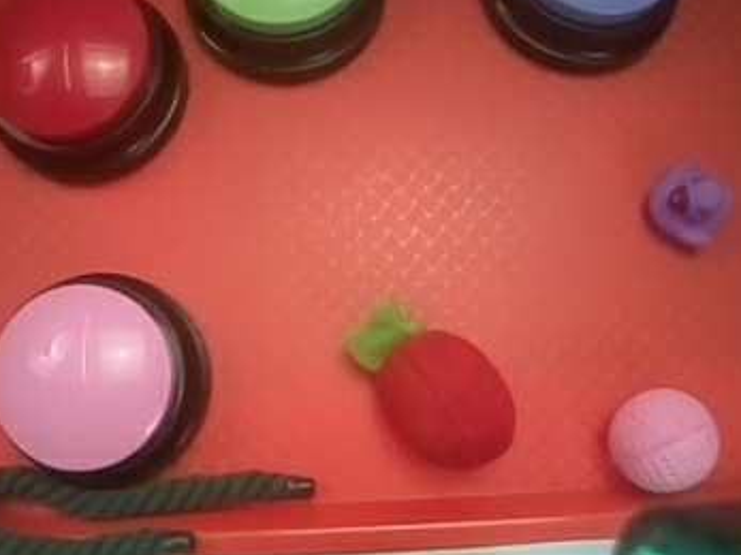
Question: How wide is the pink yarn ball, for grasping purposes? (Unit: cm) Just the number.
Answer: 4.0

Question: Looking at the red knitted strawberry, how wide is it? (Unit: cm) Just the number.
Answer: 4.3

Question: Is the breadth of the tiny purple duck smaller than 6 cm?
Answer: Yes

Question: The red knitted strawberry — real length? (Unit: cm) Just the number.
Answer: 7.1

Question: If I drew a straight line from the pink button at (88,374) to the pink yarn ball at (660,438), how long would it be? (Unit: cm) Just the number.
Answer: 21.8

Question: Could you tell me how far apart the red button at (67,65) and the red knitted strawberry at (443,393) really are? (Unit: cm) Just the number.
Answer: 19.4

